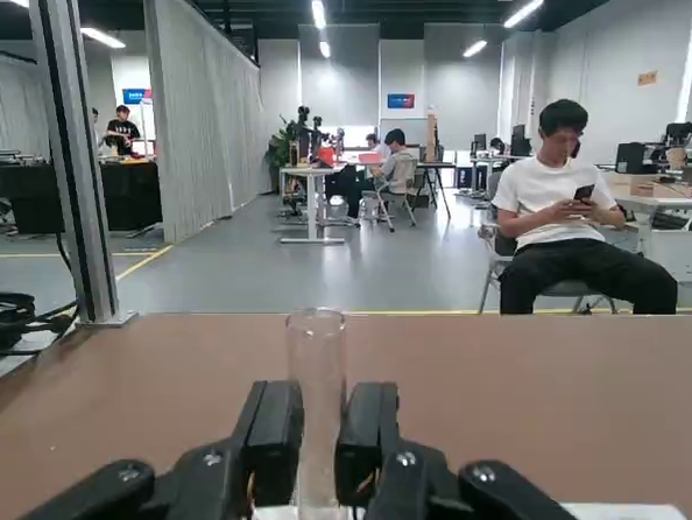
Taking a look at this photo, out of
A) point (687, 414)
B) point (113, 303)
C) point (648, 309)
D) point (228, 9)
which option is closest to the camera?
point (687, 414)

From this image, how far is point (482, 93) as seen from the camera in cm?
627.9

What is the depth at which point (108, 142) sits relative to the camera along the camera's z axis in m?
5.901

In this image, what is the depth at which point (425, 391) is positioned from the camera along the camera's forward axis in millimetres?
445

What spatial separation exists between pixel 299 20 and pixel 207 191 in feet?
9.215

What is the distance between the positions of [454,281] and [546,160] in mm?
1465

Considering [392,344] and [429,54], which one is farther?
[429,54]

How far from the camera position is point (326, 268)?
375.1cm

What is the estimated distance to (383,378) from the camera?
1.547 feet

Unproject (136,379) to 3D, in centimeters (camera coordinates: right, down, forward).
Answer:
(-21.9, 12.6, 47.3)

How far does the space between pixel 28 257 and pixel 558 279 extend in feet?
14.750

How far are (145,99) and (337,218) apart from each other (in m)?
3.229

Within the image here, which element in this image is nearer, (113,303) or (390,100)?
(113,303)

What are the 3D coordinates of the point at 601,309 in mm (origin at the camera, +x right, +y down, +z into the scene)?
(1542, 299, 2671)

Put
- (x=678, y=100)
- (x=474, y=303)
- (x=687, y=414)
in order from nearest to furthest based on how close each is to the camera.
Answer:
1. (x=687, y=414)
2. (x=474, y=303)
3. (x=678, y=100)

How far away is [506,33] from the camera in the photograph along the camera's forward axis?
607.6 cm

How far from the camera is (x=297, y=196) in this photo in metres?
6.385

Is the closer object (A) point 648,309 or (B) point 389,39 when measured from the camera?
(A) point 648,309

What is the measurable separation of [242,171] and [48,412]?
6522mm

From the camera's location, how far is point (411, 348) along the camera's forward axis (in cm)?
53.8

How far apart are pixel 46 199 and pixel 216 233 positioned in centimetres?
184.9

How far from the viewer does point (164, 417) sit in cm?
40.7

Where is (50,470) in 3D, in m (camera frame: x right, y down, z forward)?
(-0.224, 0.160, 0.342)
